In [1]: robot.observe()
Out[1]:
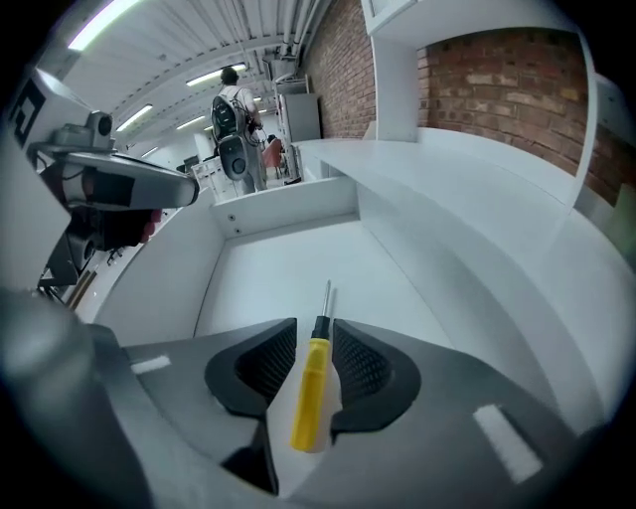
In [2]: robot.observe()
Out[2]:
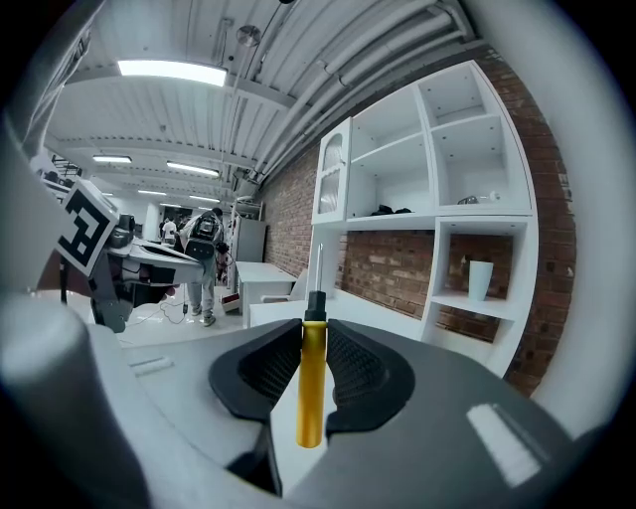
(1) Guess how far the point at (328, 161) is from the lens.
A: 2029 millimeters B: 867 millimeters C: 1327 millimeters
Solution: B
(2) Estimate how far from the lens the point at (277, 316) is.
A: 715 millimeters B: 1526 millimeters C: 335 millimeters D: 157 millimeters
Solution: A
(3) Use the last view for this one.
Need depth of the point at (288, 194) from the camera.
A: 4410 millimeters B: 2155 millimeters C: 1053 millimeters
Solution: B
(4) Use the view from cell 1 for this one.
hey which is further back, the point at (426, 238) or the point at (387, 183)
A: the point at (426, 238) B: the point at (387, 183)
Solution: A
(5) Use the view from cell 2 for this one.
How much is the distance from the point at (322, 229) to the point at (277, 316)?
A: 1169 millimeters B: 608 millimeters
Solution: B
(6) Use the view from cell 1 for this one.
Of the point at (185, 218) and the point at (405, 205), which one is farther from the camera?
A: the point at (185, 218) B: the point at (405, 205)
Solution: A
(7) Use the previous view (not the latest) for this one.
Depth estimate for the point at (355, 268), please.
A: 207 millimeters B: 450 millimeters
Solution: A
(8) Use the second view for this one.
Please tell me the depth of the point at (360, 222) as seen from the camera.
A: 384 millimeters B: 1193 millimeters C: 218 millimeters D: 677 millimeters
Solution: D
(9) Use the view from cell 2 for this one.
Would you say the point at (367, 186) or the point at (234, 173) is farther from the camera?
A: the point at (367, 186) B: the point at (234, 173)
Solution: B
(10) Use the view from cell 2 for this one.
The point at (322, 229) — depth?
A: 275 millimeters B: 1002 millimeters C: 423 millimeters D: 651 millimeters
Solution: B
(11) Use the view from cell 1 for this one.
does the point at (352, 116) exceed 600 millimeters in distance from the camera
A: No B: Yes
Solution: B
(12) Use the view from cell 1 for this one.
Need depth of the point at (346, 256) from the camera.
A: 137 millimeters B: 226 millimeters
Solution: B
